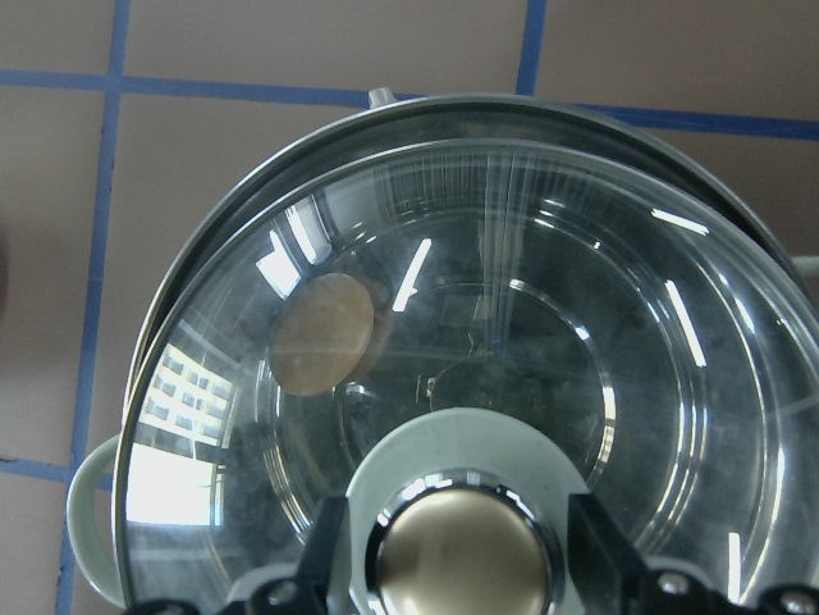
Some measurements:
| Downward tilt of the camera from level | 82° |
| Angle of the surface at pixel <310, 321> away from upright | 69° |
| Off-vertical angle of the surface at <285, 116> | 90° |
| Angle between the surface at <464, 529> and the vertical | 78° |
